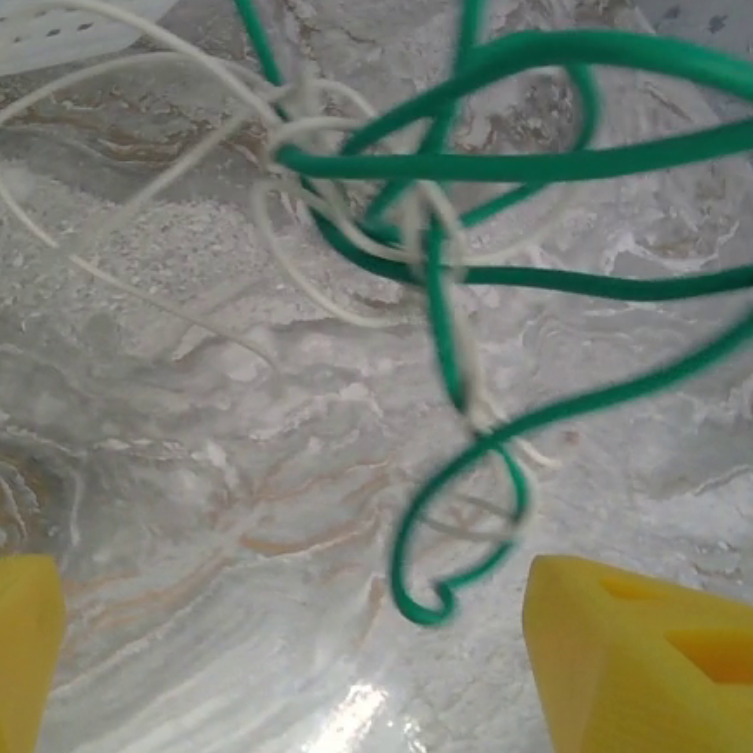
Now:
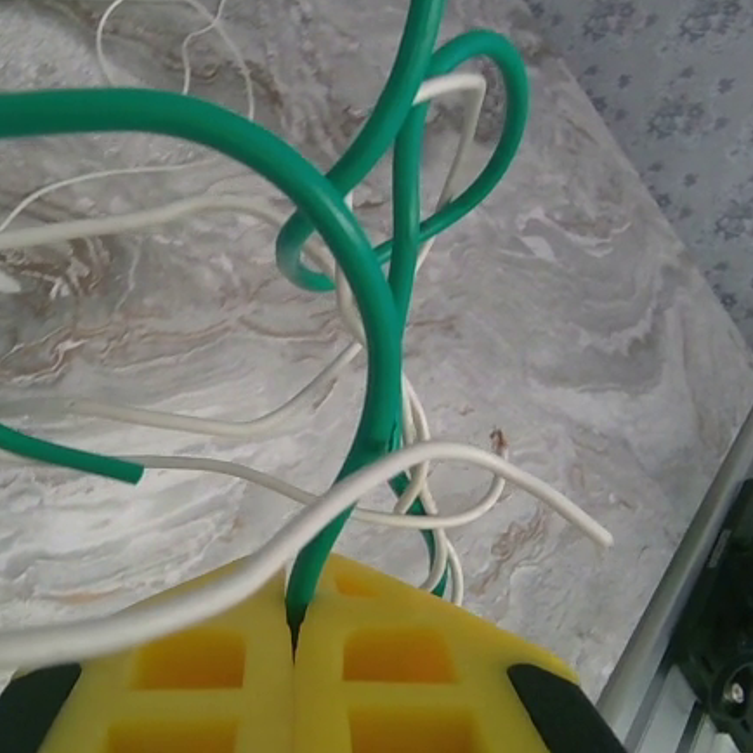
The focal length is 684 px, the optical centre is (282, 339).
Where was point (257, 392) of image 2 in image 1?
[273, 653]
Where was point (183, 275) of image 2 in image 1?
[152, 493]
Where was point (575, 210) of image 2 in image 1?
[672, 224]
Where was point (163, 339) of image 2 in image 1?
[129, 612]
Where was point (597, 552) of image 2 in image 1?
hidden
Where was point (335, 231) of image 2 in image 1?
moved
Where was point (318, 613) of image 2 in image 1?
on the gripper
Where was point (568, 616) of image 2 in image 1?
out of view
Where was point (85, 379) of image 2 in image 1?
hidden
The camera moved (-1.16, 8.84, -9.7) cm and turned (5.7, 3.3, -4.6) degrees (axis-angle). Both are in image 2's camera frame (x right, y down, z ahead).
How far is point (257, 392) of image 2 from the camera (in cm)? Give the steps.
Same point in image 1: (273, 653)
Lens distortion: small
Without the rotation = (273, 653) rotated by (-5.7, -3.3, 4.6) degrees = (203, 737)
Parallax in y = 737 - 392 = 345 px
Pixels from centre = 737 - 339 = 398 px
Depth = (focal length * move down - pixels from centre * move ahead) / parallax = (684 * 8.84 - 398 * (-9.7)) / 345 = (6046.56 - (-3860.6)) / 345 = 9907.16 / 345 = 28.7 cm
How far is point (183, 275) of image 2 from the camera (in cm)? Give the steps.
Same point in image 1: (152, 493)
Lens distortion: small
Without the rotation = (152, 493) rotated by (-5.7, -3.3, 4.6) degrees = (91, 556)
Parallax in y = 556 - 275 = 281 px
Pixels from centre = 556 - 339 = 217 px
Depth = (focal length * move down - pixels from centre * move ahead) / parallax = (684 * 8.84 - 217 * (-9.7)) / 281 = (6046.56 - (-2104.9)) / 281 = 8151.46 / 281 = 29.0 cm
